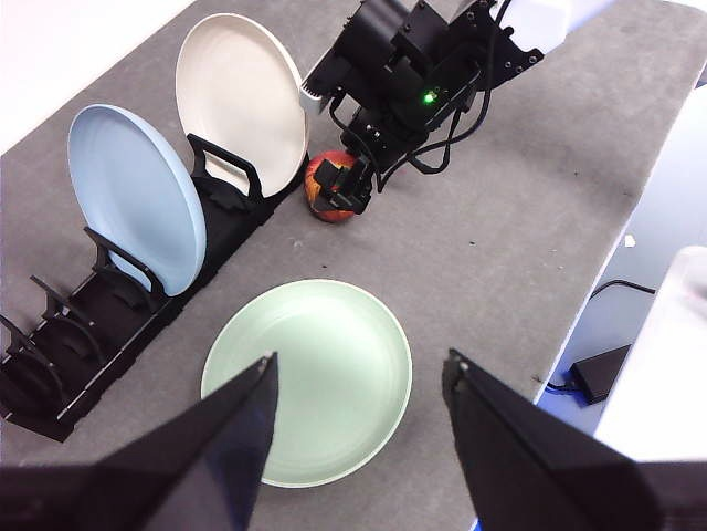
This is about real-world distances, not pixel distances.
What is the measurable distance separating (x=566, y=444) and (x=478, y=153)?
0.574m

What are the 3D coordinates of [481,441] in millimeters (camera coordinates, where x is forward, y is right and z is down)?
(102, 24, 36)

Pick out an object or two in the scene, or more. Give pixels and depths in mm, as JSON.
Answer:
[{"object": "plate rack", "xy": [99, 331], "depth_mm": 537}, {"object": "blue plate", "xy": [133, 195], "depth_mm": 535}, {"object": "green plate", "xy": [309, 376], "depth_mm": 495}, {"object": "beige plate", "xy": [243, 100], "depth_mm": 581}]

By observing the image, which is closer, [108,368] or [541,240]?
[108,368]

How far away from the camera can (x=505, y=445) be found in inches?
3.56

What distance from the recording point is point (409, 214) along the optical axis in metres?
0.586

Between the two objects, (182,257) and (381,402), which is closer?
(381,402)

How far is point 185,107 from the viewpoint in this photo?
1.975ft

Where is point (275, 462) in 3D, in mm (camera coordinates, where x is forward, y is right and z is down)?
(452, -77, 177)

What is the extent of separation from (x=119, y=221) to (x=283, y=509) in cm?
34.4

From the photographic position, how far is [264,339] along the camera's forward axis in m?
0.518

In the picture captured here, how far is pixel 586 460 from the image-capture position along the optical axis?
0.257 feet

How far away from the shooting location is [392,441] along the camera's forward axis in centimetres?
45.5

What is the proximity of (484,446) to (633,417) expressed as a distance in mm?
418

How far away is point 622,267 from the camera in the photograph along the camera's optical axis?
1335 millimetres

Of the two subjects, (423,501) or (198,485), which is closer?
(198,485)

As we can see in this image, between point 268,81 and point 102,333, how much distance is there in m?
0.325

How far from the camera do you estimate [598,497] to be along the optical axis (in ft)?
0.208
